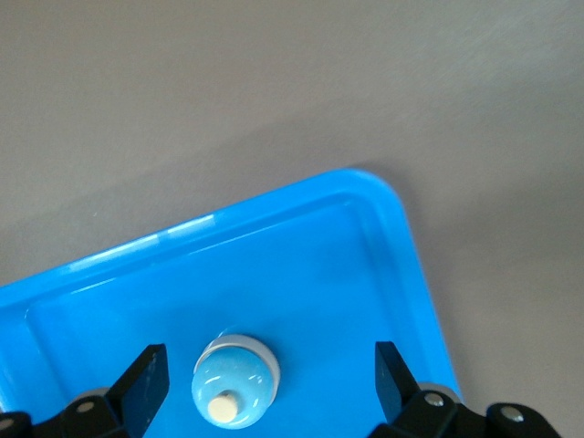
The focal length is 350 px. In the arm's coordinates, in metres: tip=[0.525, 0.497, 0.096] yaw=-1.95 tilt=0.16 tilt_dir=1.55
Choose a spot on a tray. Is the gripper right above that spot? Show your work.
Tray: at (305, 268)
Going straight down, the gripper lands at: (296, 281)
Offset right in the image ≈ 0.006 m
Offset up in the image ≈ 0.010 m
Image right, in the arm's axes = (cos(yaw), sin(yaw)) = (cos(-1.95), sin(-1.95)) = (-0.370, -0.929)
Image up, in the arm's axes = (-sin(yaw), cos(yaw)) = (0.929, -0.370)
Move = offset right × image right + offset up × image up = 0.006 × (-0.370, -0.929) + 0.010 × (0.929, -0.370) = (0.007, -0.009) m
Target = tip + move = (0.525, 0.497) + (0.007, -0.009) = (0.532, 0.488) m
Length of the move = √(0.007² + (-0.009)²) = 0.011 m
Lined up (within 0.02 m)? 0.011 < 0.02, so yes
